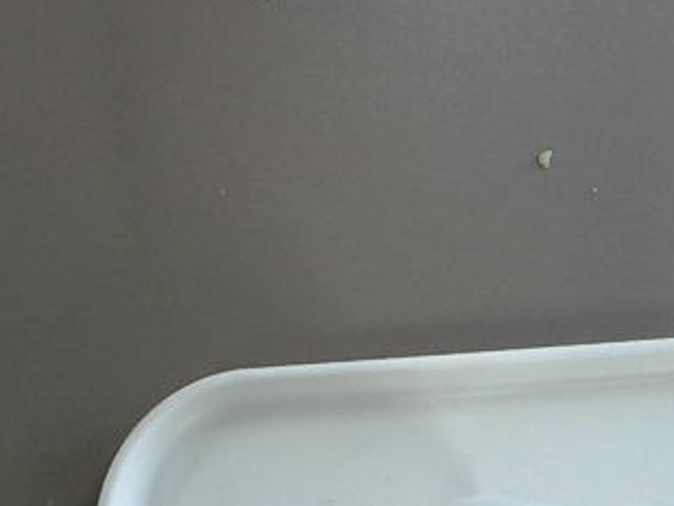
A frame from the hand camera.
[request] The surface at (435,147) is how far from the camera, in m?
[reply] 0.26 m
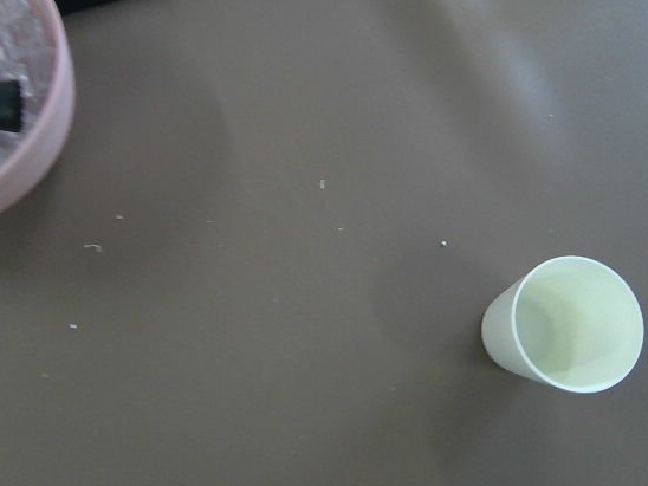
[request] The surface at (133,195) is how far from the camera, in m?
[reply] 0.40 m
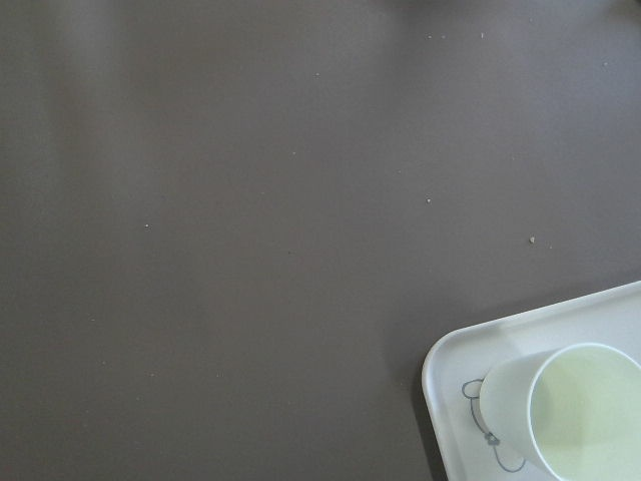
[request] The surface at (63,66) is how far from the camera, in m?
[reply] 0.34 m
